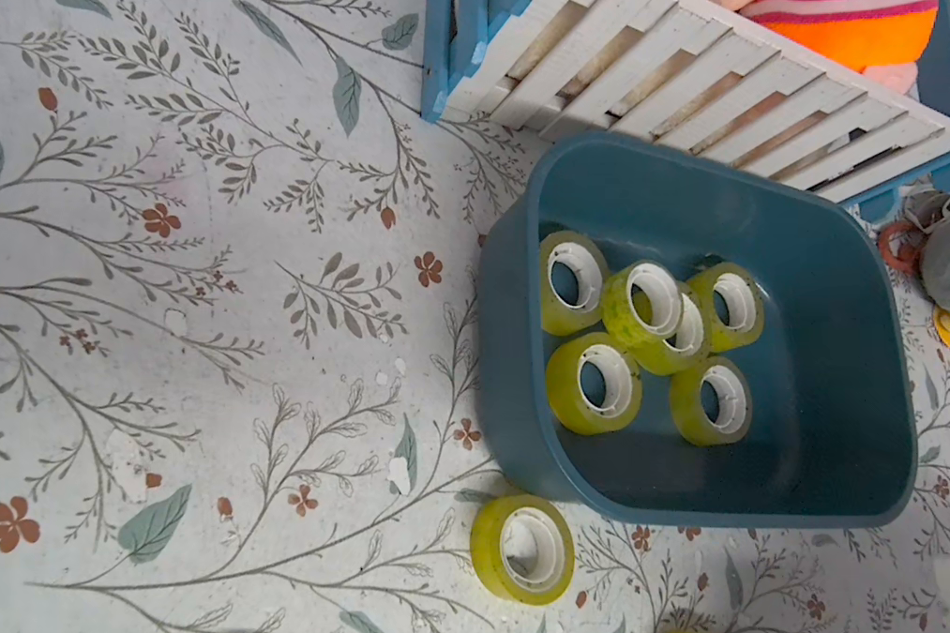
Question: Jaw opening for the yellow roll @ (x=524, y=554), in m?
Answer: 0.051 meters

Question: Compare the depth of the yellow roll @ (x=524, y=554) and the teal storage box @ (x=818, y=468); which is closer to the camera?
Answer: the yellow roll

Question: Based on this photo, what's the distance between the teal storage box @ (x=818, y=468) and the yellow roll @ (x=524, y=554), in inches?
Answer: 8.3 inches

